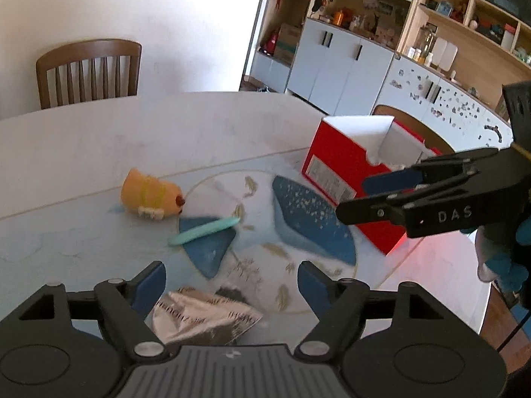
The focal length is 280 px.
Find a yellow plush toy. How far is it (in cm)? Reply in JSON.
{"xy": [150, 194], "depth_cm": 31.1}
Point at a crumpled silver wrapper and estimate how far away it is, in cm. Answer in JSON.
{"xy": [203, 315], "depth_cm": 21.0}
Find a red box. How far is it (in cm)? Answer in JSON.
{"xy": [341, 170], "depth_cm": 40.8}
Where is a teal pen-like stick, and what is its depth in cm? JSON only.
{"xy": [203, 230], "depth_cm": 33.3}
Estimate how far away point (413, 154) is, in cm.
53.3
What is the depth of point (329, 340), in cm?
6.1
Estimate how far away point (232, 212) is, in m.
0.38
